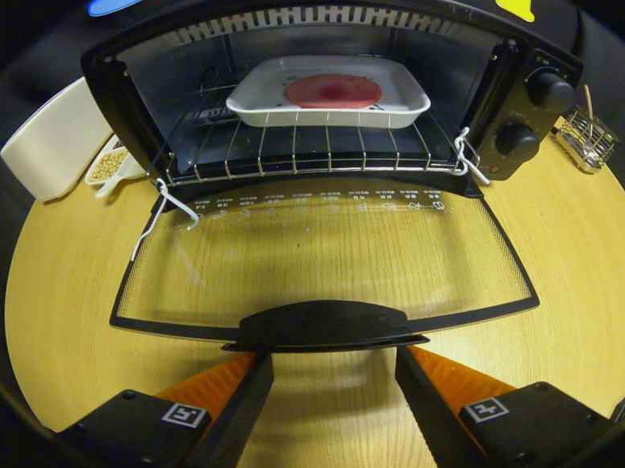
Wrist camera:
**Question:** depth from camera for pixel (x=512, y=108)
(A) 8.6 centimeters (B) 12.5 centimeters
**Answer:** (B)

**Question:** Guess how far the toaster oven seen at (x=328, y=97) is from the lens.
(A) 18.5 centimeters (B) 8.2 centimeters (C) 12.3 centimeters (D) 27.7 centimeters
**Answer:** (A)

**Question:** Of pixel (x=235, y=234) and pixel (x=312, y=114), which is a longer way from the camera?
(A) pixel (x=235, y=234) (B) pixel (x=312, y=114)
**Answer:** (A)

**Question:** Give an estimate of the distance between the toaster oven seen at (x=328, y=97) and pixel (x=314, y=402).
(A) 15.5 centimeters (B) 26.3 centimeters (C) 44.6 centimeters
**Answer:** (B)

**Question:** Measure the straight-line distance from pixel (x=408, y=436) to pixel (x=181, y=198).
(A) 28.6 centimeters (B) 13.3 centimeters
**Answer:** (A)

**Question:** Need the farther of pixel (x=181, y=198) and pixel (x=314, y=402) from the camera.
(A) pixel (x=314, y=402) (B) pixel (x=181, y=198)
**Answer:** (B)

